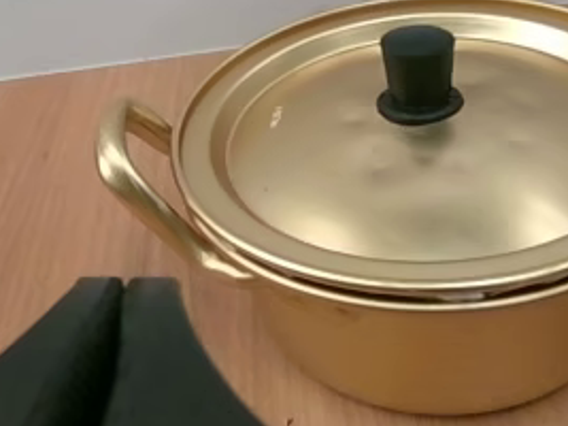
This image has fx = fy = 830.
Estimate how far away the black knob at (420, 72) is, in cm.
26.6
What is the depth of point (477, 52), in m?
0.31
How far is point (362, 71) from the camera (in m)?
0.30
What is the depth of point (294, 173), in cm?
26.1
